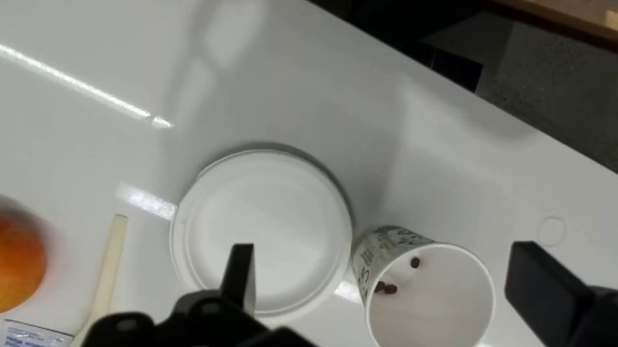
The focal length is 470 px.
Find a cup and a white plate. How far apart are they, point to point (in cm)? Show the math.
Cup: pixel (429, 319), depth: about 36.5 cm
White plate: pixel (263, 200), depth: about 39.1 cm
Difference across the image: about 15.9 cm
Depth difference = 39.1 - 36.5 = 2.6 cm
Straight-line distance = sqrt(difference across the image^2 + depth difference^2) = sqrt(15.9^2 + 2.6^2) = 16.1 cm
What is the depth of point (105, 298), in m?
0.395
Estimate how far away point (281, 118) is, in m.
0.383
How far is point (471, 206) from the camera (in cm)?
41.4
